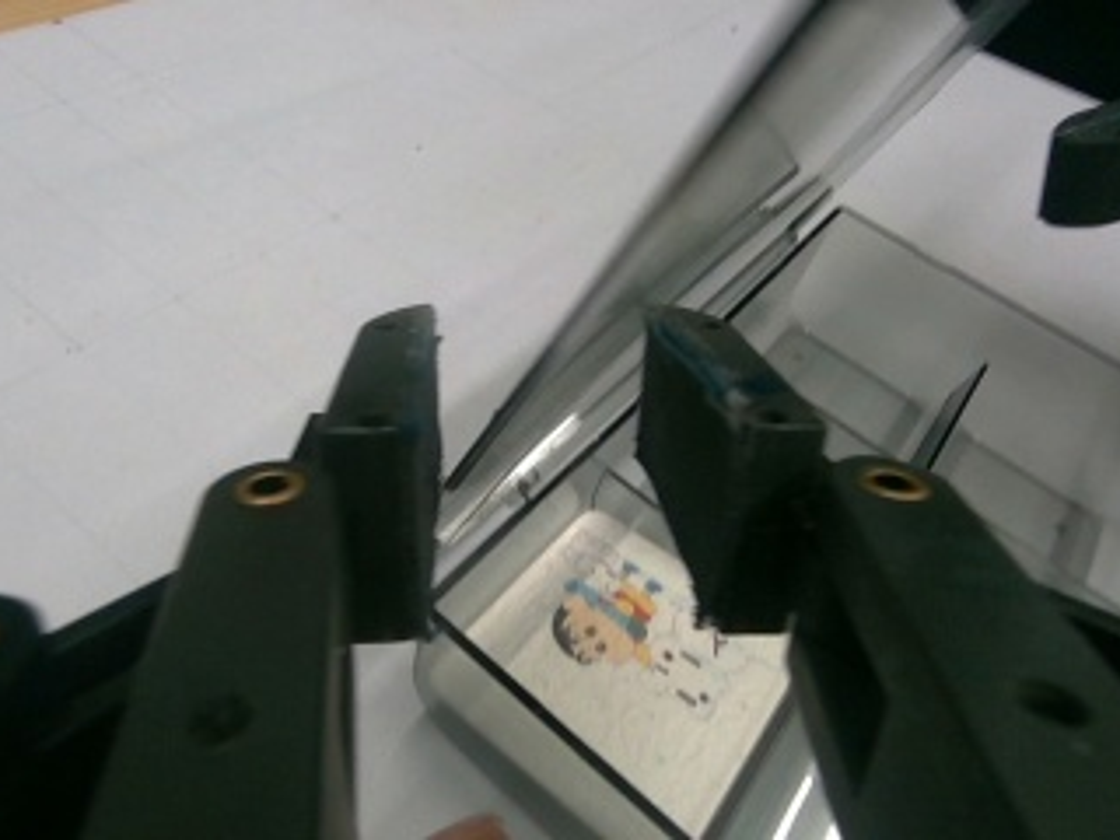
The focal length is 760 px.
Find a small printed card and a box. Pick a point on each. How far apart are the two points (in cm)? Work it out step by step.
Small printed card: pixel (663, 691), depth ≈ 15.1 cm
Box: pixel (621, 708), depth ≈ 14.8 cm
Gap across the image ≈ 0.9 cm
Depth gap = 15.1 - 14.8 = 0.3 cm
Total distance = √(gap across the image² + depth gap²) = √(0.9² + 0.3²) = 0.9 cm
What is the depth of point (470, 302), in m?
0.238
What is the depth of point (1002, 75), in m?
0.442
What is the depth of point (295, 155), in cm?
26.7
